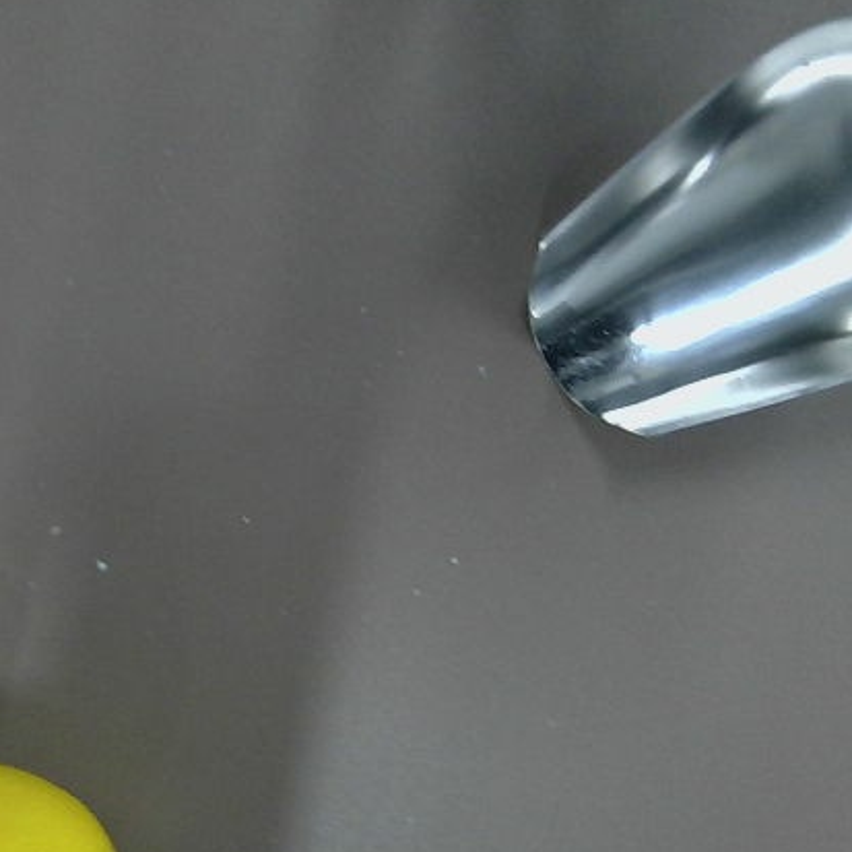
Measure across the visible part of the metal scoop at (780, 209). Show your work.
Physical size ≈ 9.4 cm
Edge pixels: (741, 77), (832, 384)
Size in pixels = √((832 - 741)² + (384 - 77)²) = 320 px
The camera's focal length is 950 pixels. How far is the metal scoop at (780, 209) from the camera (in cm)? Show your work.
Depth = focal length · physical size / size in pixels = 950 · 9.4 / 320 = 27.9 cm
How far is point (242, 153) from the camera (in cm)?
31.9
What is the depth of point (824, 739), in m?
0.310
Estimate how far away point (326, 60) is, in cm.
31.7
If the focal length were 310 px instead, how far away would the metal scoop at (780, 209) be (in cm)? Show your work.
Depth = focal length · physical size / size in pixels = 310 · 9.4 / 320 = 9.1 cm
